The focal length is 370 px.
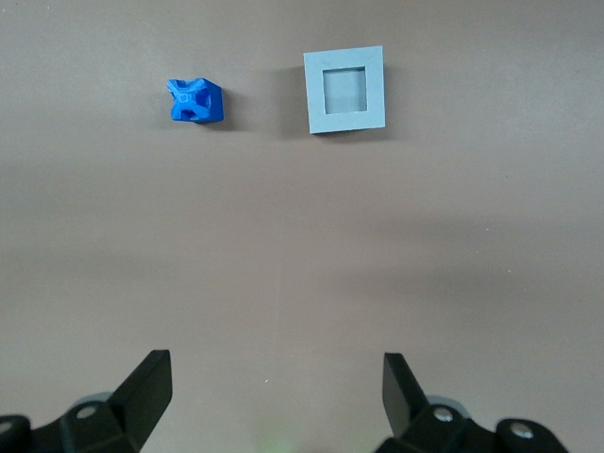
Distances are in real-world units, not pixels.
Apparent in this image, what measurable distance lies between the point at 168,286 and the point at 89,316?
0.470 ft

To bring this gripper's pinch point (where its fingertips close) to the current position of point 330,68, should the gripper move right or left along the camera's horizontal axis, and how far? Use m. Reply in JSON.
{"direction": "right", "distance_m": 0.038}

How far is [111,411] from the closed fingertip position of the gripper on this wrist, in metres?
0.070

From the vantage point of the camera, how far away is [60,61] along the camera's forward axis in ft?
1.598

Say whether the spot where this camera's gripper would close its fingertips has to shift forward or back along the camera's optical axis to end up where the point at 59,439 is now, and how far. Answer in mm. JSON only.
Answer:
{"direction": "back", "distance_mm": 67}

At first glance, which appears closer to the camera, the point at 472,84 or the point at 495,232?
the point at 472,84

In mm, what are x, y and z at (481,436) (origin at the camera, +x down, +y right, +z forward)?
(56, 47, 95)

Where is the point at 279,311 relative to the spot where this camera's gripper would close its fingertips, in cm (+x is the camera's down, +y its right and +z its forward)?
(8.1, -3.2, 42.2)

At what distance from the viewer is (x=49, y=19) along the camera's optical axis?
1.556ft

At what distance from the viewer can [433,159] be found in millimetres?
520

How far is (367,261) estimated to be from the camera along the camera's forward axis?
55.7 cm

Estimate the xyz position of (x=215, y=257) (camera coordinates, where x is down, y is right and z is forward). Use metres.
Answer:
(0.046, -0.138, 0.555)

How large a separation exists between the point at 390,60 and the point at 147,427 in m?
0.499

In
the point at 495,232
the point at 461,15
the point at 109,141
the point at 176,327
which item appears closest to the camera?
the point at 461,15

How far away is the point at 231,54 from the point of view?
486 millimetres

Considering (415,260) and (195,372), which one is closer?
(415,260)

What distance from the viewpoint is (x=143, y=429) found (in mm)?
118

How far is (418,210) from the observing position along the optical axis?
0.538 metres

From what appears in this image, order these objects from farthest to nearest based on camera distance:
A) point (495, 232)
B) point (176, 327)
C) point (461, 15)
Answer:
point (176, 327) > point (495, 232) > point (461, 15)

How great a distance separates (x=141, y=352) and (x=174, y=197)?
10.60 inches

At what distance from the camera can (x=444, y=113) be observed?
1.655 feet

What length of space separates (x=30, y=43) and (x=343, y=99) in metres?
0.425

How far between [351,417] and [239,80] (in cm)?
57.2

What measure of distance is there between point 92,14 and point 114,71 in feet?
0.238

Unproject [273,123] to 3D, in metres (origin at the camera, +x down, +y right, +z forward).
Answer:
(-0.145, -0.046, 0.508)

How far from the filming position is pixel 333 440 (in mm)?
638
